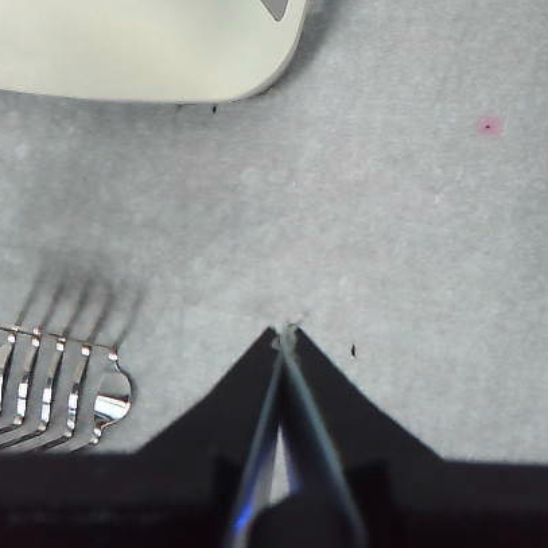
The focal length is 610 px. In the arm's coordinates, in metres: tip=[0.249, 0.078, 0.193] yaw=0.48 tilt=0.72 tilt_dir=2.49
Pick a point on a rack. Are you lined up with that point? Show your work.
Rack: at (39, 380)
Going straight down, the gripper lands at: (418, 369)
Error right in the image ≈ -0.226 m
Error up in the image ≈ -0.007 m
Image right, in the arm's axes = (cos(yaw), sin(yaw)) = (cos(0.48), sin(0.48)) = (0.887, 0.462)
Image up, in the arm's axes = (-sin(yaw), cos(yaw)) = (-0.462, 0.887)
Move = error right · image right + error up · image up = -0.226 · (0.887, 0.462) + (-0.007) · (-0.462, 0.887) = (-0.197, -0.111) m
Goal = tip + move = (0.249, 0.078) + (-0.197, -0.111) = (0.052, -0.033) m
Distance to move = √((-0.197)² + (-0.111)²) = 0.226 m
Lined up (within 0.02 m)? 0.226 ≥ 0.02, so no
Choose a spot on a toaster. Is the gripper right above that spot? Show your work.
Toaster: at (120, 23)
Going straight down, the gripper lands at: (418, 369)
Error right in the image ≈ -0.100 m
Error up in the image ≈ 0.137 m
Image right, in the arm's axes = (cos(yaw), sin(yaw)) = (cos(0.48), sin(0.48)) = (0.887, 0.462)
Image up, in the arm's axes = (-sin(yaw), cos(yaw)) = (-0.462, 0.887)
Move = error right · image right + error up · image up = -0.100 · (0.887, 0.462) + 0.137 · (-0.462, 0.887) = (-0.152, 0.075) m
Goal = tip + move = (0.249, 0.078) + (-0.152, 0.075) = (0.097, 0.153) m
Distance to move = √((-0.152)² + 0.075²) = 0.169 m
Lined up (within 0.02 m)? 0.169 ≥ 0.02, so no
